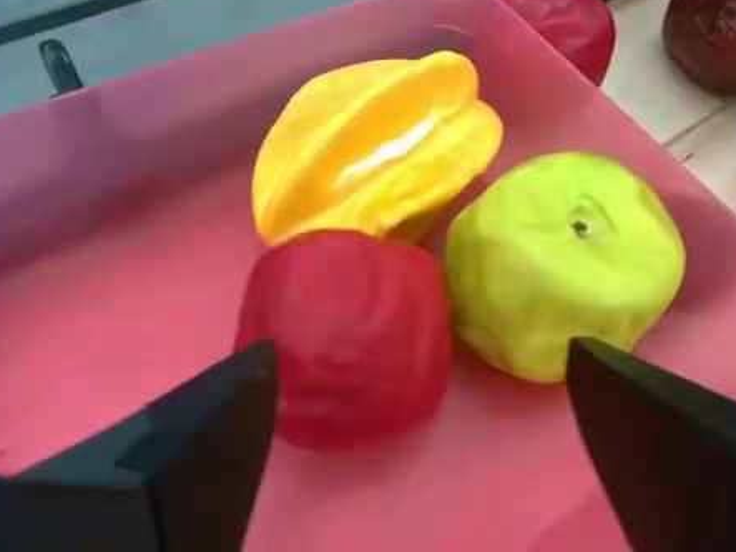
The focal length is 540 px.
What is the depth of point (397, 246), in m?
0.147
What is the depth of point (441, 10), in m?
0.213
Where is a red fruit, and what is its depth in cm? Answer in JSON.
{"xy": [344, 336], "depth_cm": 12.8}
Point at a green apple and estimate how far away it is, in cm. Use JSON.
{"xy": [567, 261], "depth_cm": 14.6}
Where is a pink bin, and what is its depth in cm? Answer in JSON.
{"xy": [49, 336], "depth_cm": 18.6}
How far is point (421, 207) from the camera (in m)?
0.178
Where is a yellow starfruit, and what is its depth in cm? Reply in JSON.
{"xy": [371, 137], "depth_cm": 17.8}
